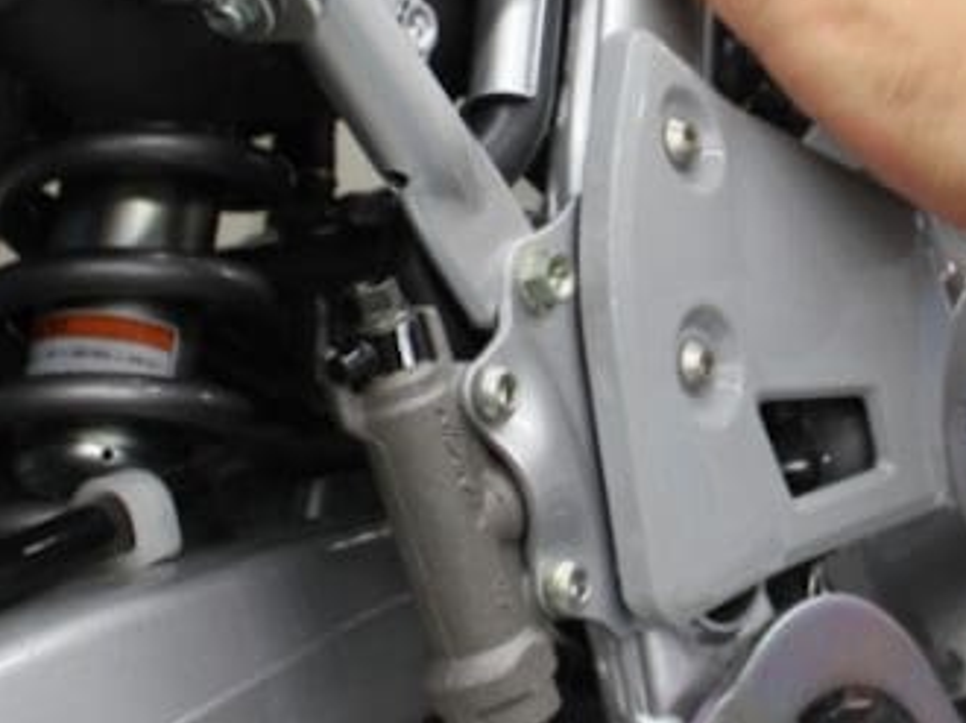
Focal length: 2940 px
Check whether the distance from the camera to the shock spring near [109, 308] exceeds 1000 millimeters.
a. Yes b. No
b.
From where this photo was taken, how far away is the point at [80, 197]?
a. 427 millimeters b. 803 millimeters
b.
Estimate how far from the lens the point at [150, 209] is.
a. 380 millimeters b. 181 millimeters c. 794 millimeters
c.
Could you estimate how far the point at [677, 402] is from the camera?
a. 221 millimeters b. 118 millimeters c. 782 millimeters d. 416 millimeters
c.
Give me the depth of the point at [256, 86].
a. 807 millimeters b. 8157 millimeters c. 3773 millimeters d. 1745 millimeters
a.
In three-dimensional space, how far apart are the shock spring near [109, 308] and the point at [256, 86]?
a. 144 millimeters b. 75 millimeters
b.
